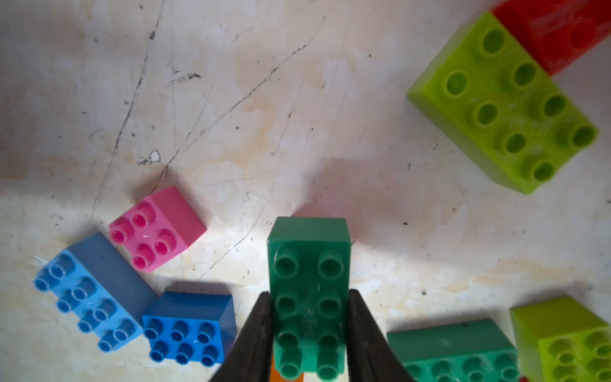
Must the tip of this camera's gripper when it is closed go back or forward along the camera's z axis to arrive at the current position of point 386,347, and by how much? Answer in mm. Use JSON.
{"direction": "back", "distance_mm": 35}

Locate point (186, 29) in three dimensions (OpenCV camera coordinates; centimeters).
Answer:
(-5.8, -7.1, 10.3)

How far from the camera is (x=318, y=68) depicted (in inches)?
4.06

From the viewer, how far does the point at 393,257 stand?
0.125 meters

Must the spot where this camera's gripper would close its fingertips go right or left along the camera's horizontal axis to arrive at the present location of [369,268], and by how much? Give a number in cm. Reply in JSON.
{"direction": "right", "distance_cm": 3.7}

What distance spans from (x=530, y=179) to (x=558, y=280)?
0.082 metres

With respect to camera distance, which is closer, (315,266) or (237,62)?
(315,266)

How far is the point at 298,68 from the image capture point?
4.09 inches

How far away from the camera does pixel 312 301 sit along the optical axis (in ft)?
0.273

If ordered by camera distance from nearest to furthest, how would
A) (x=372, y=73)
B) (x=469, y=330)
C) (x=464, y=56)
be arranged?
(x=464, y=56) < (x=372, y=73) < (x=469, y=330)

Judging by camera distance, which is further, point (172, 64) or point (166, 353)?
point (166, 353)

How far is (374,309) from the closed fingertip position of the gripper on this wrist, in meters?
0.062

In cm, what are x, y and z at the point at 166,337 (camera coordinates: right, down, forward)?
(-8.5, 8.5, 13.0)

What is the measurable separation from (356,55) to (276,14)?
0.135ft

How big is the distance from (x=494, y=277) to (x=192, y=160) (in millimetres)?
183

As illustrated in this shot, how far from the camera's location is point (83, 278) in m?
0.124

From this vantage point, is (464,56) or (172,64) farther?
(172,64)

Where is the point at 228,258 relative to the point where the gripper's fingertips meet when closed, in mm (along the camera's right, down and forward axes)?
(-50, -9, 40)

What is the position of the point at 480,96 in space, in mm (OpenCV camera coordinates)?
(67, -33, 83)

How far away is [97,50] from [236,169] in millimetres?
88

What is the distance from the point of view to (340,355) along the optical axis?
0.277 feet

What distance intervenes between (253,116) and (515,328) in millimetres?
190

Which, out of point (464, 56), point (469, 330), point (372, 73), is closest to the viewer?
point (464, 56)

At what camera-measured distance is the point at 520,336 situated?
0.407 feet

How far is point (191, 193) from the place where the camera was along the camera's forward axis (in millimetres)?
125

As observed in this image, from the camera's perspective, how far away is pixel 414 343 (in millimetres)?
128

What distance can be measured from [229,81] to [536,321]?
202 millimetres
